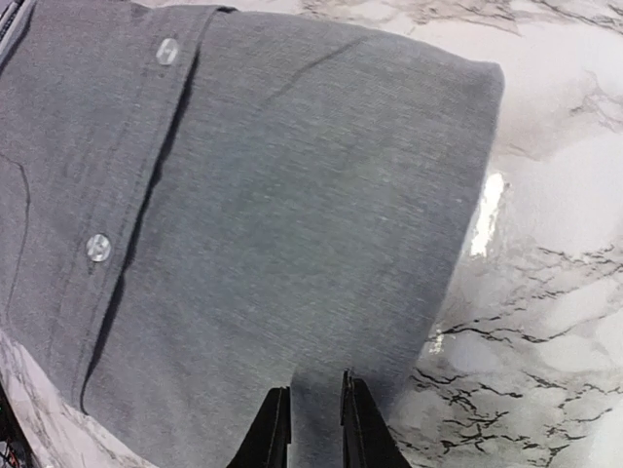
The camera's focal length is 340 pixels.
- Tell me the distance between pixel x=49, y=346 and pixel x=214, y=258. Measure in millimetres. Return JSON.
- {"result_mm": 110}
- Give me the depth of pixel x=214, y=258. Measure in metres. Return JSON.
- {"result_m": 0.123}
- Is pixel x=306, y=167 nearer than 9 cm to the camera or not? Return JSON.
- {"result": false}
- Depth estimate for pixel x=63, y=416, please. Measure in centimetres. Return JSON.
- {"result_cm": 22.1}
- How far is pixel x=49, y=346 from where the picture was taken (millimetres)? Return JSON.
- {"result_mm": 132}
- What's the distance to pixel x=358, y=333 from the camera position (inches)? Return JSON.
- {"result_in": 4.2}
